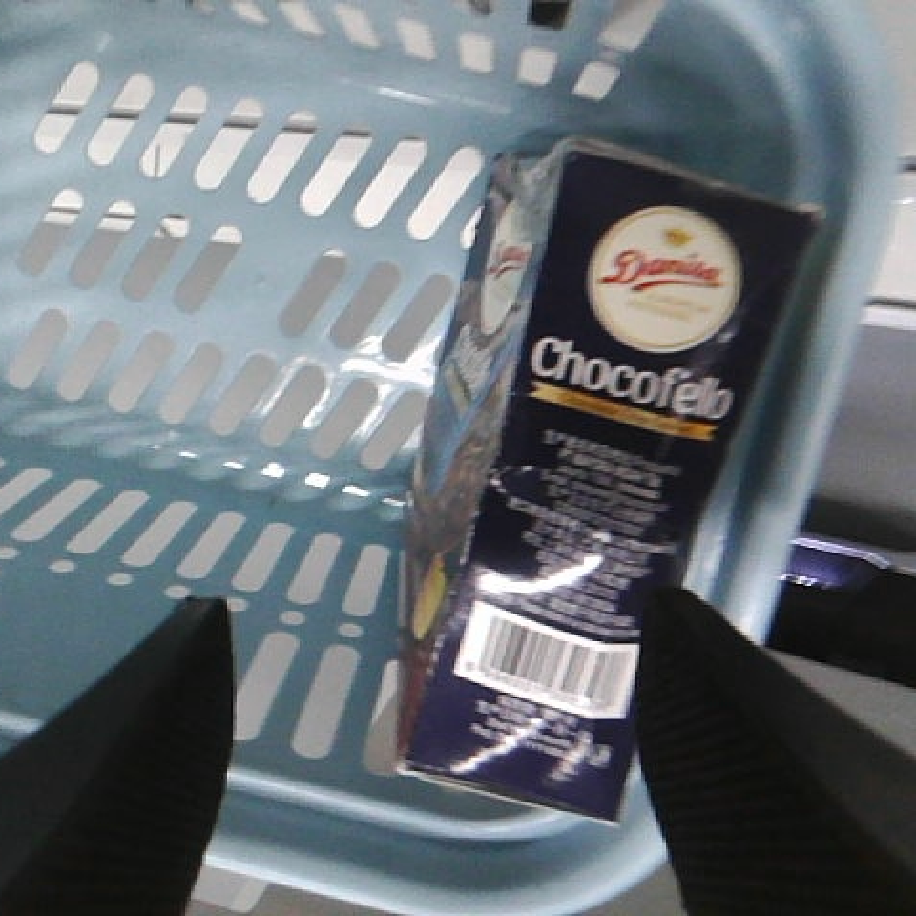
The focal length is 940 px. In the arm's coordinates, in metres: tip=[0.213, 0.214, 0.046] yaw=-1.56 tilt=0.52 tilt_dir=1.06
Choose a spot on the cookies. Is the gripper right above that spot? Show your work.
Cookies: pixel (602, 479)
Going straight down, the gripper lands at: (576, 553)
Error right in the picture ≈ 0.004 m
Error up in the picture ≈ 0.014 m
Picture right, in the arm's axes = (cos(yaw), sin(yaw)) = (cos(-1.56), sin(-1.56)) = (0.011, -1.000)
Picture up, in the arm's axes = (-sin(yaw), cos(yaw)) = (1.000, 0.011)
Move = error right * picture right + error up * picture up = 0.004 * (0.011, -1.000) + 0.014 * (1.000, 0.011) = (0.014, -0.004) m
Target = tip + move = (0.213, 0.214) + (0.014, -0.004) = (0.227, 0.210) m
Length of the move = sqrt(0.014^2 + (-0.004)^2) = 0.015 m
Lined up (within 0.02 m)? 0.015 < 0.02, so yes
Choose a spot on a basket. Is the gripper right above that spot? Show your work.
Basket: pixel (844, 229)
Going straight down, the gripper lands at: (576, 553)
Error right in the picture ≈ 0.041 m
Error up in the picture ≈ 0.060 m
Picture right, in the arm's axes = (cos(yaw), sin(yaw)) = (cos(-1.56), sin(-1.56)) = (0.011, -1.000)
Picture up, in the arm's axes = (-sin(yaw), cos(yaw)) = (1.000, 0.011)
Move = error right * picture right + error up * picture up = 0.041 * (0.011, -1.000) + 0.060 * (1.000, 0.011) = (0.060, -0.040) m
Target = tip + move = (0.213, 0.214) + (0.060, -0.040) = (0.273, 0.174) m
Length of the move = sqrt(0.060^2 + (-0.040)^2) = 0.072 m
Lined up (within 0.02 m)? 0.072 >= 0.02, so no
